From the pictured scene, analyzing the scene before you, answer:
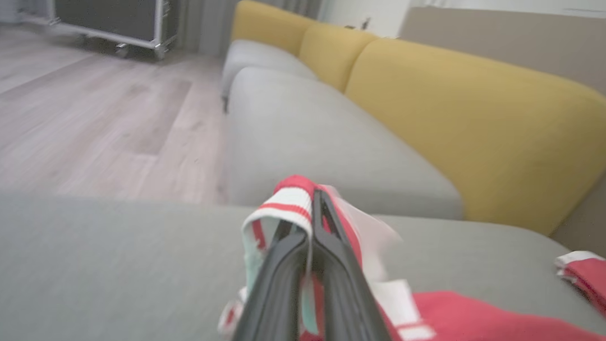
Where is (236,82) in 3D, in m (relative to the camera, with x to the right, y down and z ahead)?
(-0.301, -0.401, 1.255)

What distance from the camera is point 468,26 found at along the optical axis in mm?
1186

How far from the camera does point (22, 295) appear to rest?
0.183m

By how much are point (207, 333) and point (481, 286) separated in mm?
309

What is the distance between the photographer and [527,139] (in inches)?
24.43

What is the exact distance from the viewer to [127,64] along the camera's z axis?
1968 mm

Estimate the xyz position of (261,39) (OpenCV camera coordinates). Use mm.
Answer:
(-360, -1150, 2423)

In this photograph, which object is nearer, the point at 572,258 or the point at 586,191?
the point at 572,258

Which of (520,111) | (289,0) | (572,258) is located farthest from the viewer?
(289,0)

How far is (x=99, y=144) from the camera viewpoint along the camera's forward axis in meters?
1.017

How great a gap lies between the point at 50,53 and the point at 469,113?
93.47 inches

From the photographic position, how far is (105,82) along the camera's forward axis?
1570 mm

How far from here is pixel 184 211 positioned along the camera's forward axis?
31.5 cm

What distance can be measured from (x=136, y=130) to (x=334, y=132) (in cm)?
92.5

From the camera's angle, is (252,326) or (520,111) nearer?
(252,326)

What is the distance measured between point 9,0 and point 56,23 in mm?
638

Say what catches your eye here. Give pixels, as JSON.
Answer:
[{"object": "striped hem", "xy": [286, 206]}]

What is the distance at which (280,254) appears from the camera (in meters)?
0.075
